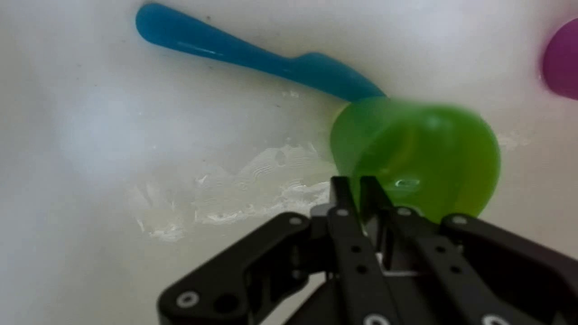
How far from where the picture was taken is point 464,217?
0.12 metres

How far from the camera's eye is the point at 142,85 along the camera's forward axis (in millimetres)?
207

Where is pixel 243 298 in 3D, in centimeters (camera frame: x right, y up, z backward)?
(-1.3, -3.5, -8.6)

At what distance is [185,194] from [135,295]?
8.9 centimetres

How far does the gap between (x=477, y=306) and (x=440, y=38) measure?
0.667ft

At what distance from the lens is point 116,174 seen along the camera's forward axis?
218 millimetres

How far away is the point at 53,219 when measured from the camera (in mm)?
223

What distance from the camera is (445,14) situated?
8.77 inches

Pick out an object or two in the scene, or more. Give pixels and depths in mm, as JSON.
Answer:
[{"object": "green cup", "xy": [429, 158], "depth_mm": 186}, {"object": "blue utensil", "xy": [271, 62], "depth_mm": 212}]

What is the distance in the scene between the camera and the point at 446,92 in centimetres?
24.0

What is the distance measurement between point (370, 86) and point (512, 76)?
110 mm

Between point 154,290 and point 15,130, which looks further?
point 154,290

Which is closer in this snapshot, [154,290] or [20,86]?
[20,86]

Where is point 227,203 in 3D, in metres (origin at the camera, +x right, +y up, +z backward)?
(-0.046, -0.028, -0.239)

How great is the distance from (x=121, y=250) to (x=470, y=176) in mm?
229

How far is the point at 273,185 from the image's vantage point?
24.0cm

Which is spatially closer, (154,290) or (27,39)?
(27,39)

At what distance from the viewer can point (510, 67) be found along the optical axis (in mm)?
241
